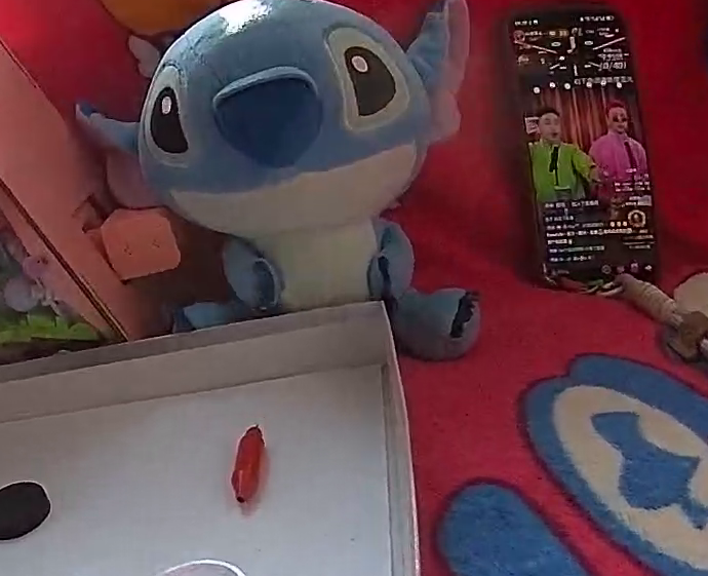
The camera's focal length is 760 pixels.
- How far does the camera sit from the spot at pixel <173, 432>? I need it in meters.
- 0.345 meters
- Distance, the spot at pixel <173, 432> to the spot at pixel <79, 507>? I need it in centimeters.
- 6.0 centimeters
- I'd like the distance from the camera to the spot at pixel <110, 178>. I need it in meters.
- 0.421 meters
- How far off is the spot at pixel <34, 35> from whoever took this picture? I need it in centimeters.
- 42.6 centimeters
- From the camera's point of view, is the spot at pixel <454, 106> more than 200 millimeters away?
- yes
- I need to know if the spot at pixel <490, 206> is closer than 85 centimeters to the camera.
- yes
